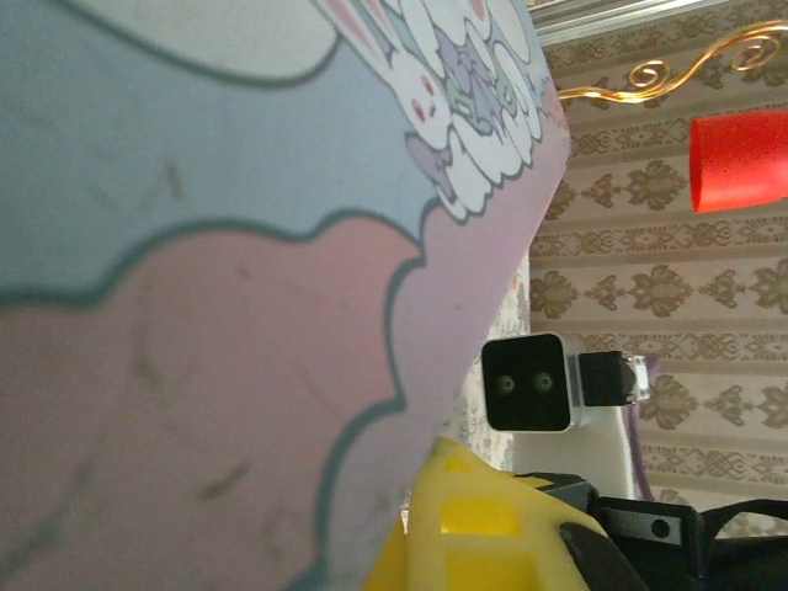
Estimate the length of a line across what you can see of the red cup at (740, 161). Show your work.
Real size ≈ 7.9 cm
Opposite edges: (735, 113), (745, 206)
Apparent size = √((745 - 735)² + (206 - 113)²) = 94 px
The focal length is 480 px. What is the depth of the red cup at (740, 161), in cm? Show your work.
Distance = focal length · real size / apparent size = 480 · 7.9 / 94 = 40.3 cm
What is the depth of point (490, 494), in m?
0.071
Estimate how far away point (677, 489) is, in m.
0.581
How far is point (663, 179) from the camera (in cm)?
62.6
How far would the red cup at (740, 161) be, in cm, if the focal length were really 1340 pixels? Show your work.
Distance = focal length · real size / apparent size = 1340 · 7.9 / 94 = 112.6 cm
